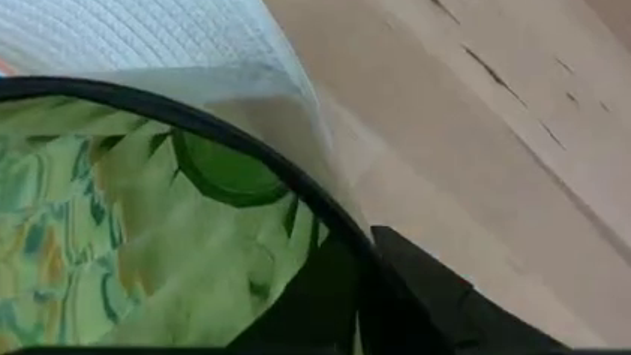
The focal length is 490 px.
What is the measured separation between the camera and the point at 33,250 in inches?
8.27

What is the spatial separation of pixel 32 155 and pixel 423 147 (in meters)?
0.166

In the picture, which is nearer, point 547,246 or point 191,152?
point 191,152

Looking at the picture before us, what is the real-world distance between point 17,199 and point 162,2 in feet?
0.339

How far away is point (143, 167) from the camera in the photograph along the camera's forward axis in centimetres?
20.6

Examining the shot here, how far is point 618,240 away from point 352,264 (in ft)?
0.672

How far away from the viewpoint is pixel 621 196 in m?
0.227

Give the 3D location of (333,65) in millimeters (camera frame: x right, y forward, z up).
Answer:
(8, 205, 48)

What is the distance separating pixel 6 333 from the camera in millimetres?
218

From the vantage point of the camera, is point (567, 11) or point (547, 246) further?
point (547, 246)

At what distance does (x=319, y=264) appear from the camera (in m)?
0.082

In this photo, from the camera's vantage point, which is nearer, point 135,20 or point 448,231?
point 135,20

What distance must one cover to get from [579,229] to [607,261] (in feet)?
0.078

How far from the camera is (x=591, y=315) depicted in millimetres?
246

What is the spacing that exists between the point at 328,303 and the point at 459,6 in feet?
0.554

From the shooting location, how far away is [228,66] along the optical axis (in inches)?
7.91

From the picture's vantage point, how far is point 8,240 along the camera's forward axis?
208 millimetres

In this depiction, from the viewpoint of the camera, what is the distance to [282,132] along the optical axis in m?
0.210

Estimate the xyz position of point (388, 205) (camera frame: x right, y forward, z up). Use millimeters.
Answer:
(34, 224, -13)

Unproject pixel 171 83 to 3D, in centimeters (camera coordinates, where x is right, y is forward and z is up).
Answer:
(-6.0, 20.1, 3.9)

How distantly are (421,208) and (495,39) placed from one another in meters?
0.081
